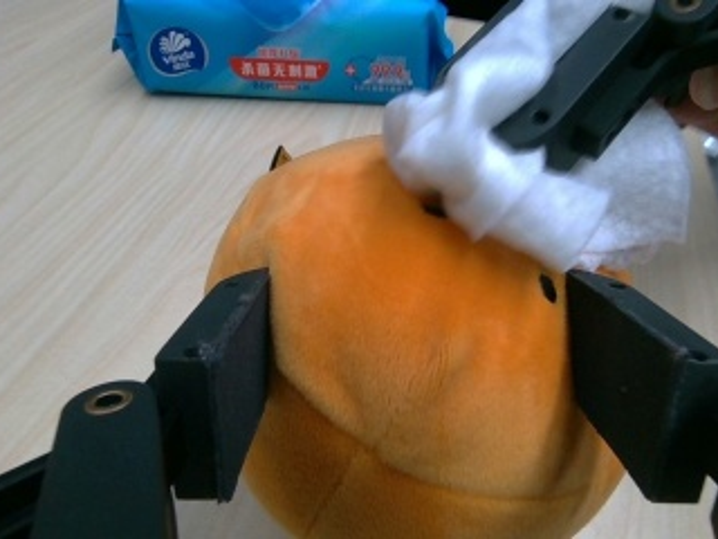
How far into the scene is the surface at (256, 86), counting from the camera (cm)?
31.4 cm

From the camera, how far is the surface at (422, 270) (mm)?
90 mm

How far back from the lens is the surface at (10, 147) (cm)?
28.7 cm

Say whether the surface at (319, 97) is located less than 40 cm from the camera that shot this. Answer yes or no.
yes

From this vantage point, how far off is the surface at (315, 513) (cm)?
8.3 cm

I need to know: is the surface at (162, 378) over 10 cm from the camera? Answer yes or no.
no

